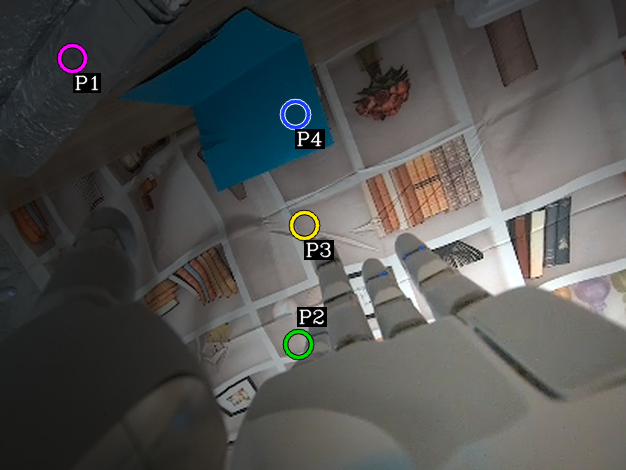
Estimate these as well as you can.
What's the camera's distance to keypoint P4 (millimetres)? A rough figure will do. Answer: Approx. 507 millimetres.
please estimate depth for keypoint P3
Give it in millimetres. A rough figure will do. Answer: Approx. 678 millimetres.
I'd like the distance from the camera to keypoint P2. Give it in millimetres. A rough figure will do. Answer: Approx. 720 millimetres.
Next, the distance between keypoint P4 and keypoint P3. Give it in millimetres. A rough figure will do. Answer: Approx. 224 millimetres.
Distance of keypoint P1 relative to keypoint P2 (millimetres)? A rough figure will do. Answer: Approx. 594 millimetres.
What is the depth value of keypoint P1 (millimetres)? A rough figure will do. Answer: Approx. 259 millimetres.
